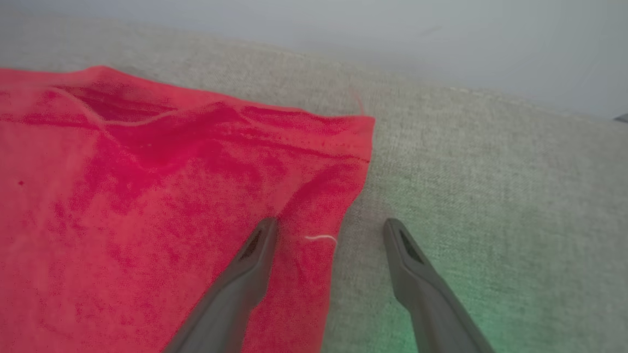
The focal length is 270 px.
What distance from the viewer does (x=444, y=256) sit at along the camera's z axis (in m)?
0.116

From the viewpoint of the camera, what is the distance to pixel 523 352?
0.336ft

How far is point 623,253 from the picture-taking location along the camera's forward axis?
0.116 m

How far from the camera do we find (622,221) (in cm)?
11.8
